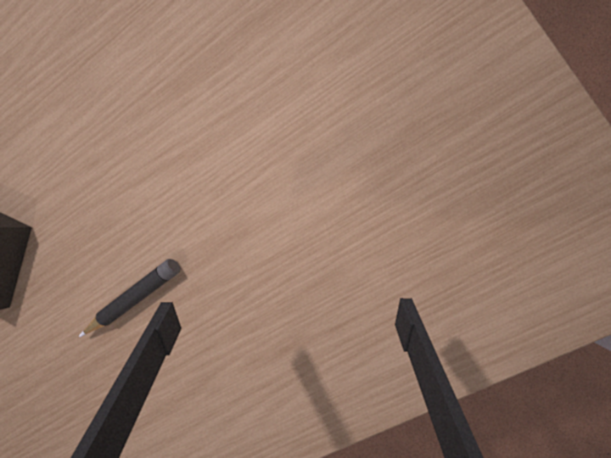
**Question:** If you measured straight from the spot at 58,125 to the marker at pixel 134,295 with a ruler, what would you get? Tell me briefly.
**Answer:** Close to 167 millimeters.

**Question:** If you measured straight from the spot at 278,201 to the spot at 175,165 with a ruler, what would you get? Tell me briefly.
**Answer:** Close to 91 millimeters.

**Question:** If you measured straight from the spot at 152,294 to the spot at 496,448 with a ruler, what would you get? Tell me briefly.
**Answer:** Close to 1055 millimeters.

